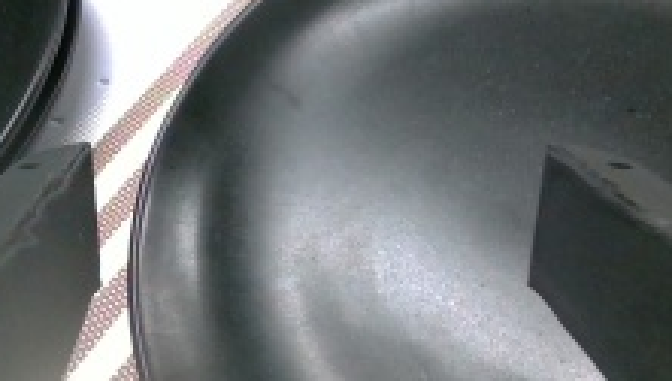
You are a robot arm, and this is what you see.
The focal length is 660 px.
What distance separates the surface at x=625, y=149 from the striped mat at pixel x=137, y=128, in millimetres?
150 mm

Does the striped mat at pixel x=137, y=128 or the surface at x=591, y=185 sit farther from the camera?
the striped mat at pixel x=137, y=128

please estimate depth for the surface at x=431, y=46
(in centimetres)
20.1 cm

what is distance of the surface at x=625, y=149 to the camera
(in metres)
0.174 m

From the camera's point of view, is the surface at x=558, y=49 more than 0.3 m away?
no

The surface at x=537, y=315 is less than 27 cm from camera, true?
yes

